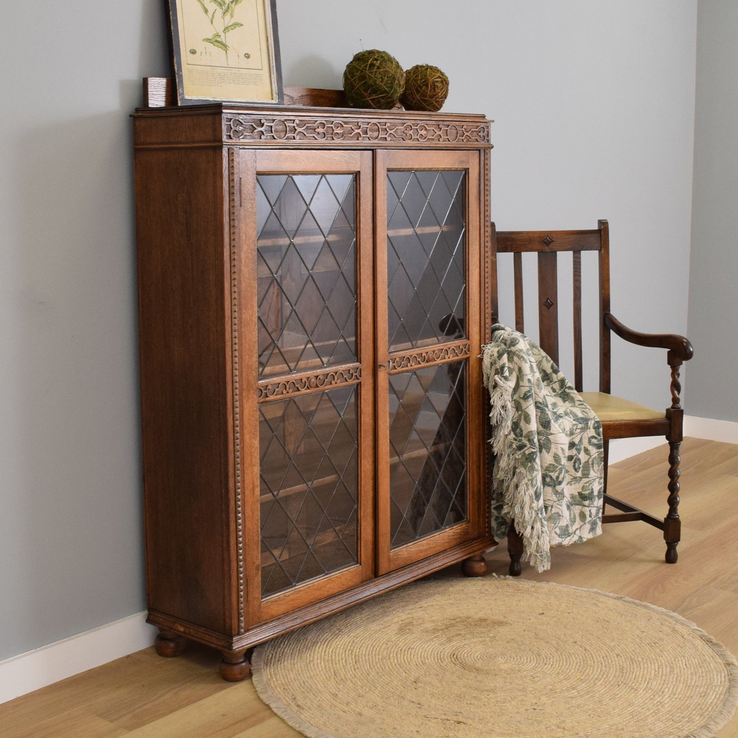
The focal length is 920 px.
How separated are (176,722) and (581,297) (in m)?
2.16

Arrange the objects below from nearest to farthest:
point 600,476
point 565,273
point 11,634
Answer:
point 11,634 → point 600,476 → point 565,273

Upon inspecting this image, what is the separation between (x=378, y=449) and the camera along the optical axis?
2.34 meters

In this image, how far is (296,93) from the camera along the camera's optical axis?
2.39m

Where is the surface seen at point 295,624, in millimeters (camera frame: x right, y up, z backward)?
(-176, -612, -2197)

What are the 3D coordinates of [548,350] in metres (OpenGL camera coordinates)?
(0.61, 0.06, -3.09)

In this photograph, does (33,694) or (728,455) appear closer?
(33,694)

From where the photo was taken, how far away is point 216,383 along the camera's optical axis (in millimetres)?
2008

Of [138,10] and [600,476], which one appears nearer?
[138,10]

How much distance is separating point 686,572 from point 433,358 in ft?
3.49

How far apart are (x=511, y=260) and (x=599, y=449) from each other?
2.81 ft

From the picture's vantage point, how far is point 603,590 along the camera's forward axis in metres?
2.64

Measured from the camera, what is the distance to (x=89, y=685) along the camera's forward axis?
212 cm

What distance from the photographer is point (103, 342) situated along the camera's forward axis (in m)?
2.14

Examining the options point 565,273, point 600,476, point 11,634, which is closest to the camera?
point 11,634

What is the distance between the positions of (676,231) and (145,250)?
2.81 meters

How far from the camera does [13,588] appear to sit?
2.04 metres

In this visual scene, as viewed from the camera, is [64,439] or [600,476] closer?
[64,439]

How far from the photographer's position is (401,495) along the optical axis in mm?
2439

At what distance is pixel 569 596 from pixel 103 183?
1.66m

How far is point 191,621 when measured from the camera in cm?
218

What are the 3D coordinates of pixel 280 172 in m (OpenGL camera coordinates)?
(-0.20, 0.43, -2.02)

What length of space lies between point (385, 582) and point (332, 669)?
0.31 meters
